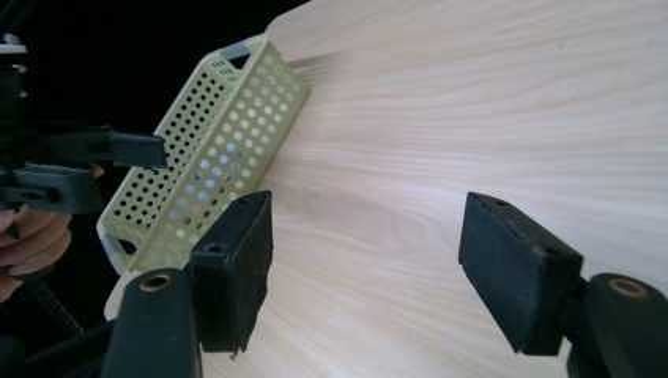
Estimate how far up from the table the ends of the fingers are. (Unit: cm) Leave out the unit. 11.8
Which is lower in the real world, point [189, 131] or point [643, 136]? point [643, 136]
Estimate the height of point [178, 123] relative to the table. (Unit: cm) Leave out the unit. 6.4
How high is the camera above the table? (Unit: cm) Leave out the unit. 19.7
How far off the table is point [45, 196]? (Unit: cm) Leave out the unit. 17.8
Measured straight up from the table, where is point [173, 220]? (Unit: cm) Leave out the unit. 6.8
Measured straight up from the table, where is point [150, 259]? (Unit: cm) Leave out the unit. 6.9
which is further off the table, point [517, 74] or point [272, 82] point [272, 82]
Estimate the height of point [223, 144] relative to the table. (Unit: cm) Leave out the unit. 6.3
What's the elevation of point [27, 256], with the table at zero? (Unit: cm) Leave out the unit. 15.7
